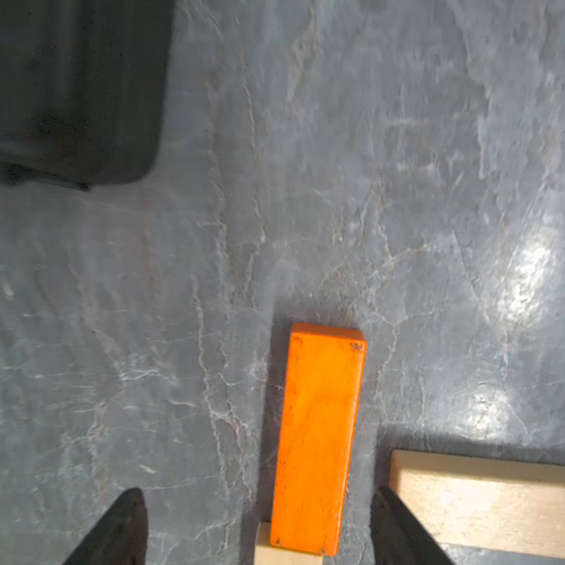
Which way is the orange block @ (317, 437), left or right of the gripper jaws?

right

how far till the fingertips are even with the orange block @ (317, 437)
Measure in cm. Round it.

5 centimetres

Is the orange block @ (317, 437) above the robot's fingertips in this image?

yes

